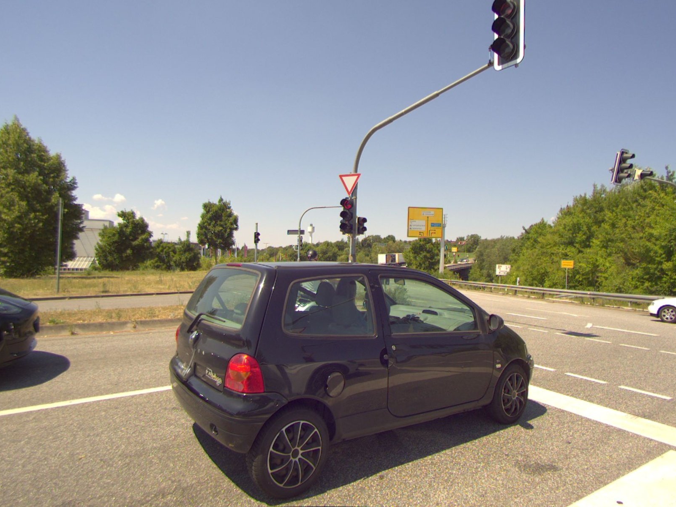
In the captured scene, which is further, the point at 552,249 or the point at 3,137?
the point at 552,249

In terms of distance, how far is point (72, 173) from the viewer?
77.8ft

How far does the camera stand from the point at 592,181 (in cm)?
4202

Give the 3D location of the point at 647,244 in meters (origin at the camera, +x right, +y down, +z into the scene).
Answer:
(20.34, -0.54, 27.95)

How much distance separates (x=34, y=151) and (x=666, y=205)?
38.3 m

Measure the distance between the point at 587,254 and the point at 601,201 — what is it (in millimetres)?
8171

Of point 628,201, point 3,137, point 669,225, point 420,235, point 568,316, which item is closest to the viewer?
point 568,316

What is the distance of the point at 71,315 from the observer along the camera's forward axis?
7460mm

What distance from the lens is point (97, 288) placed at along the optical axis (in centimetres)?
1442

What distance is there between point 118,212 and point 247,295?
43.6 metres

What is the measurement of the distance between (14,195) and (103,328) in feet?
60.6

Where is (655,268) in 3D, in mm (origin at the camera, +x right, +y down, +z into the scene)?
(20722, 930, 27764)

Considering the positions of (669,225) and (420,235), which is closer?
(669,225)

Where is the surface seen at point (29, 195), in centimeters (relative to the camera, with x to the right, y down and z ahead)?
(-1666, -298, 2200)

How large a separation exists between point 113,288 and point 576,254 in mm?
38514

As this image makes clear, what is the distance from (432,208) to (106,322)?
45.8m

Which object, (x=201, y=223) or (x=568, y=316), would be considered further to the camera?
(x=201, y=223)

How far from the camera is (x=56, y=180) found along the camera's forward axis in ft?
74.6

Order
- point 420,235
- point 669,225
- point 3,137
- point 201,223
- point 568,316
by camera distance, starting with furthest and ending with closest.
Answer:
point 420,235
point 201,223
point 669,225
point 3,137
point 568,316

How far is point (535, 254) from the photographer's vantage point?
147 ft

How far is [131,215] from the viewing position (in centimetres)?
4124

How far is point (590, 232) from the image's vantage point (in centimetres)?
4022

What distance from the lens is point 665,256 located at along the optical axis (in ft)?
89.8
